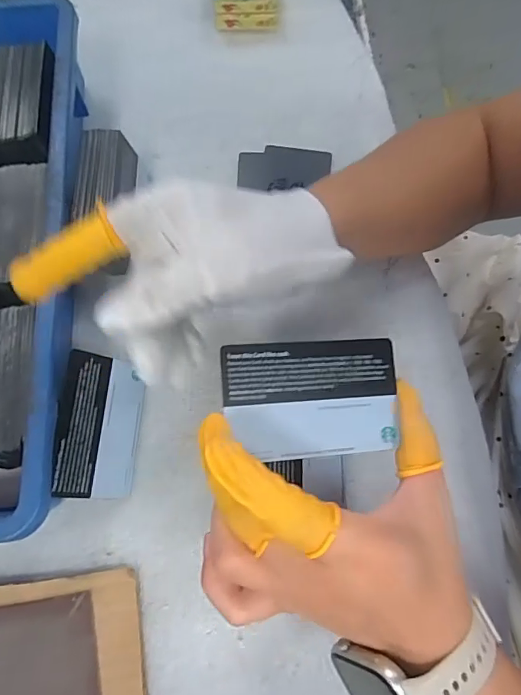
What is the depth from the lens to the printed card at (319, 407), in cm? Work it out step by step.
Opposite edges: (222, 399), (395, 399)
Physical size across the view ≈ 8.1 cm
Size in pixels = 395 - 222 = 173 px
Focal length ≈ 460 px
Distance from the camera = focal length * physical size / size in pixels = 460 * 8.1 / 173 = 21.5 cm
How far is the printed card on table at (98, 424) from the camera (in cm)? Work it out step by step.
Opposite edges: (108, 357), (87, 498)
Physical size across the view ≈ 8.8 cm
Size in pixels = sqrt((108 - 87)^2 + (498 - 357)^2) = 143 px
Distance from the camera = focal length * physical size / size in pixels = 460 * 8.8 / 143 = 28.3 cm
